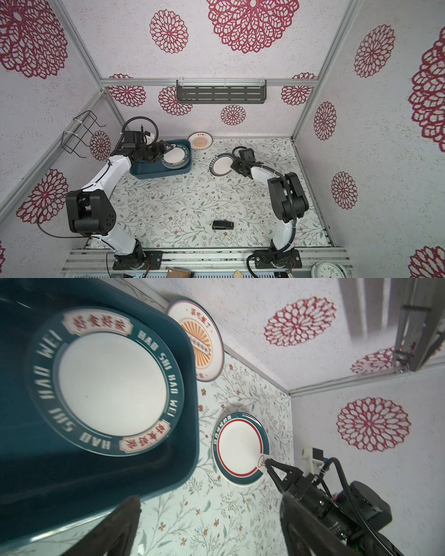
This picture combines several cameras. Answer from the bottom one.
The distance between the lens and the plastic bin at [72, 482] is 200 millimeters.
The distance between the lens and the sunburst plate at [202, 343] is 389 millimeters.
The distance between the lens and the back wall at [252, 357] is 576 millimeters.
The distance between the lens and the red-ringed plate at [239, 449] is 421 millimeters.
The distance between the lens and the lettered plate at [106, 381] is 206 millimeters.
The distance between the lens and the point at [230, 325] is 438 millimeters.
